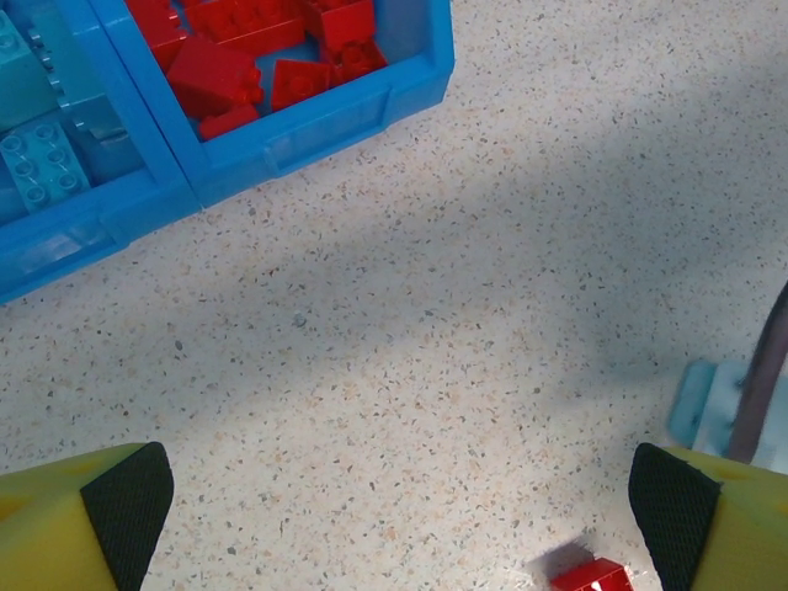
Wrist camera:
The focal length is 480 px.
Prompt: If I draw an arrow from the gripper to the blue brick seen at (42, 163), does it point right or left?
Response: Left

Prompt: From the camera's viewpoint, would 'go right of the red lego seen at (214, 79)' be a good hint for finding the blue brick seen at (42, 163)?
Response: No

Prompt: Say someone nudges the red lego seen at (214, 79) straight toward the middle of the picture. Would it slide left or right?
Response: Right

